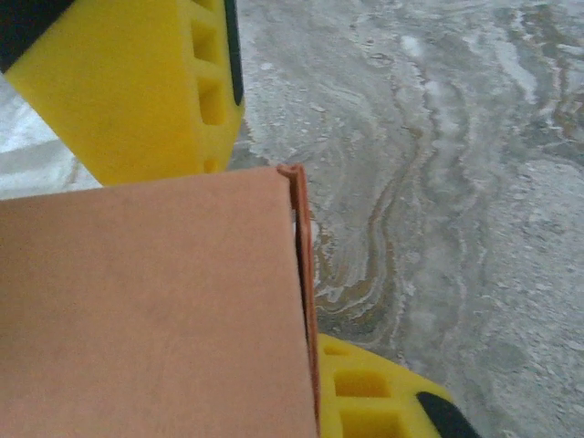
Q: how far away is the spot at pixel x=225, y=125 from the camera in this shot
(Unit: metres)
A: About 0.083 metres
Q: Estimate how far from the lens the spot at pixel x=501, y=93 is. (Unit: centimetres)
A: About 20.8 centimetres
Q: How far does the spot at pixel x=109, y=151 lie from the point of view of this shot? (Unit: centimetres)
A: About 8.0 centimetres
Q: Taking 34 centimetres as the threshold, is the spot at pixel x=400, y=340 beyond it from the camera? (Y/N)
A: N
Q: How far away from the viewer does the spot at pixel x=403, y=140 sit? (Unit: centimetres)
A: About 20.3 centimetres
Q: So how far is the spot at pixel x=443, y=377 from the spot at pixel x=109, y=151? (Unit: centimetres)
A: About 12.7 centimetres
